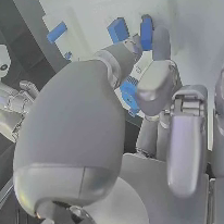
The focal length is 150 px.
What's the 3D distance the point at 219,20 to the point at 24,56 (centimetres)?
121.4 cm
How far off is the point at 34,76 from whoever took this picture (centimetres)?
112.6 cm
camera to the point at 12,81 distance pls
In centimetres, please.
99.3 cm
